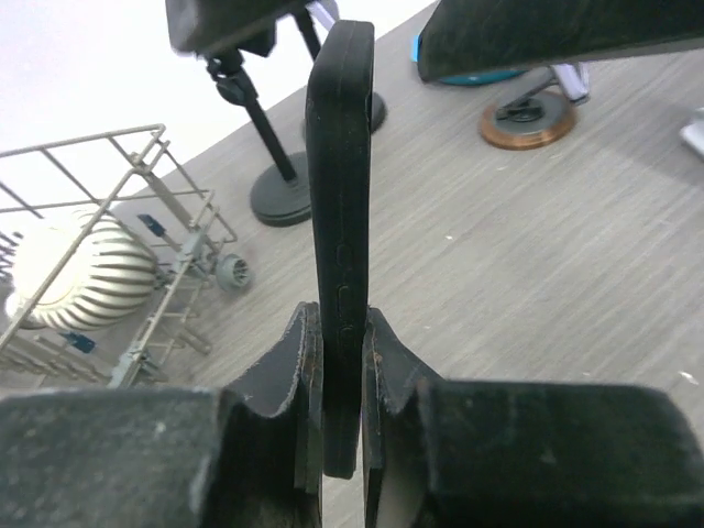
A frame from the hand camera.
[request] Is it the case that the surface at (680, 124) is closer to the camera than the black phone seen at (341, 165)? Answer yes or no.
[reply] No
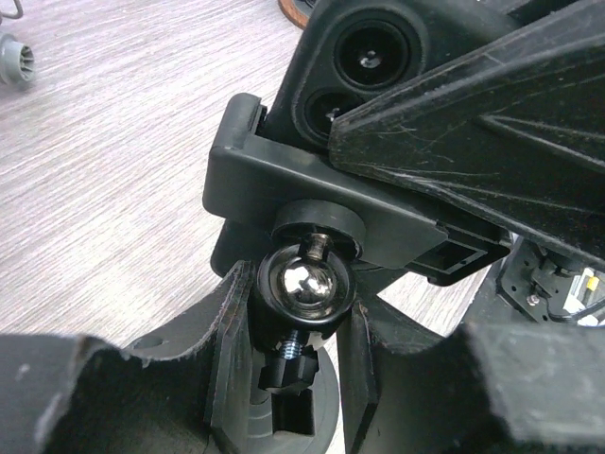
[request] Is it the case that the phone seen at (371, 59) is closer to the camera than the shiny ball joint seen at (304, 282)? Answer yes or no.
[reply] Yes
